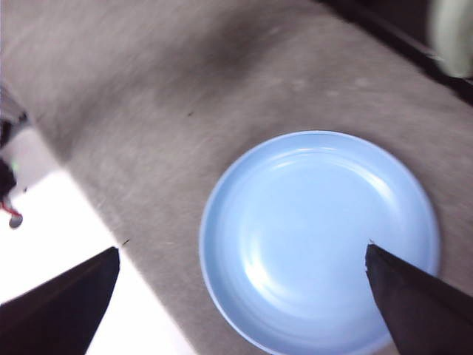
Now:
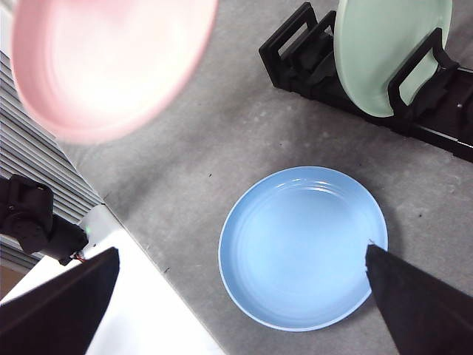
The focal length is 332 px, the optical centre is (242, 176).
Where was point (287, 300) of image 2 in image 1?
[288, 315]
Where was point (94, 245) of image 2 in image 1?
[24, 190]
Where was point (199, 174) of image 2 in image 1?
[175, 109]
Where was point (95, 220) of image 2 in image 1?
[25, 154]
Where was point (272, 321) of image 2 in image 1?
[269, 344]
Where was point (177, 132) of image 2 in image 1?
[143, 36]
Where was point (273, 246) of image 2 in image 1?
[274, 237]
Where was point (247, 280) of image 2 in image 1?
[238, 279]
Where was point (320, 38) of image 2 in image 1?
out of view
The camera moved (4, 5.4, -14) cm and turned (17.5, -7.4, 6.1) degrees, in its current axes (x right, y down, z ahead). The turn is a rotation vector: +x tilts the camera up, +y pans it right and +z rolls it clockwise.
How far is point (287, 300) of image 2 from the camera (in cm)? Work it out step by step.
Match in image 1: (288, 315)
Lens distortion: small
Without the rotation = (288, 315) rotated by (-17.5, 7.4, -6.1) degrees = (372, 454)
Disparity in y = 454 - 300 = 154 px
Pixels from centre = 454 - 176 = 278 px
Depth = (focal length * move down - pixels from centre * move ahead) / disparity = (332 * 5.4 - 278 * (-14)) / 154 = (1792.8 - (-3892)) / 154 = 5684.8 / 154 = 36.9 cm
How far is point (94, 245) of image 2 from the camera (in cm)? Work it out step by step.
Match in image 1: (24, 190)
Lens distortion: small
Without the rotation = (24, 190) rotated by (-17.5, 7.4, -6.1) degrees = (76, 313)
Disparity in y = 313 - 245 = 68 px
Pixels from centre = 313 - 176 = 137 px
Depth = (focal length * move down - pixels from centre * move ahead) / disparity = (332 * 5.4 - 137 * (-14)) / 68 = (1792.8 - (-1918)) / 68 = 3710.8 / 68 = 54.6 cm
